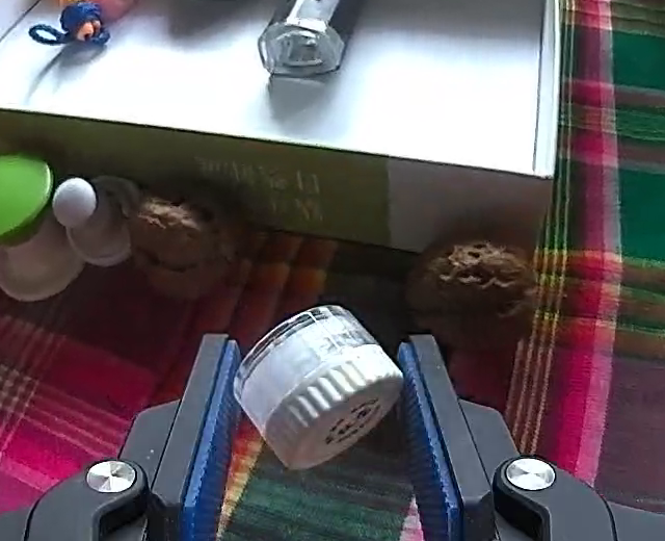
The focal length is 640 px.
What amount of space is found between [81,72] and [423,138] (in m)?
0.139

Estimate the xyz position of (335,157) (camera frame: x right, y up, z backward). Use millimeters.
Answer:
(1, 25, -142)

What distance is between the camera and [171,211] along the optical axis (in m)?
0.151

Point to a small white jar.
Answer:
(322, 386)

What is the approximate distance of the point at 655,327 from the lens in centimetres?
14.8

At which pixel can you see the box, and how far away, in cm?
[473,142], 18.8 cm

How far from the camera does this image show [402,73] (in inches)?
8.23

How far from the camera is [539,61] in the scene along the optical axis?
0.206 metres

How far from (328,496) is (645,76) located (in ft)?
0.571

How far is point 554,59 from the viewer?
0.155 metres

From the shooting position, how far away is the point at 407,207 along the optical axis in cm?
14.8

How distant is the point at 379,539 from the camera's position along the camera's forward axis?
0.129 meters

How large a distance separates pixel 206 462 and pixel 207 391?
1.6cm

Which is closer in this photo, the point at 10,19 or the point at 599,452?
the point at 599,452

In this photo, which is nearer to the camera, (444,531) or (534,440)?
(444,531)

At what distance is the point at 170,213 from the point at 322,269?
43mm

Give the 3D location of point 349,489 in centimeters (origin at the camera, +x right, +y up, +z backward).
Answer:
(0.4, -4.9, -13.6)

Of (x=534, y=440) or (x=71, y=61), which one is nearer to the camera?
(x=534, y=440)

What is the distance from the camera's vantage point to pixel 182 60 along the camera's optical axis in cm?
22.7
